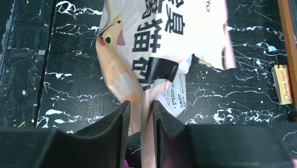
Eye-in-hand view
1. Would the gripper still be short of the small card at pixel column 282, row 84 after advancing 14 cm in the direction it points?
No
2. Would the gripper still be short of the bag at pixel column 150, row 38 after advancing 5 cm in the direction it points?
No
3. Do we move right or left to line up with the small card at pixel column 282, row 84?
Right
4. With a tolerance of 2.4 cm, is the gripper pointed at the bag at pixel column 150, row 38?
No
